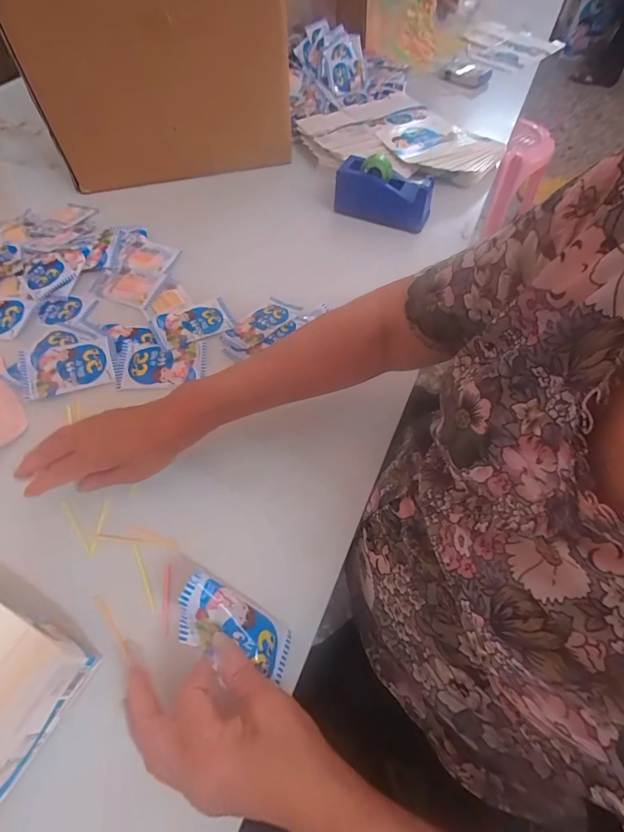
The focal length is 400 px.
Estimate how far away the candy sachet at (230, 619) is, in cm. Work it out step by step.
Endpoints: (177, 600), (289, 647)
Actual size ≈ 9.2 cm
Apparent size = √((289 − 177)² + (647 − 600)²) = 121 px
Depth = focal length × actual size ÷ apparent size = 400 × 9.2 ÷ 121 = 30.4 cm
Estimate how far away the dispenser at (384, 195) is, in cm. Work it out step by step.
Endpoints: (335, 179), (430, 205)
Actual size ≈ 15.7 cm
Apparent size = √((430 − 335)² + (205 − 179)²) = 98 px
Depth = focal length × actual size ÷ apparent size = 400 × 15.7 ÷ 98 = 64.1 cm
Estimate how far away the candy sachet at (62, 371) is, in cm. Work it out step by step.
Endpoints: (24, 367), (112, 367)
Actual size ≈ 10.4 cm
Apparent size = 112 − 24 = 88 px
Depth = focal length × actual size ÷ apparent size = 400 × 10.4 ÷ 88 = 47.3 cm
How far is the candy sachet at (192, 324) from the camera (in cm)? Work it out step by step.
Endpoints: (156, 335), (229, 316)
Actual size ≈ 9.9 cm
Apparent size = √((229 − 156)² + (335 − 316)²) = 75 px
Depth = focal length × actual size ÷ apparent size = 400 × 9.9 ÷ 75 = 52.8 cm
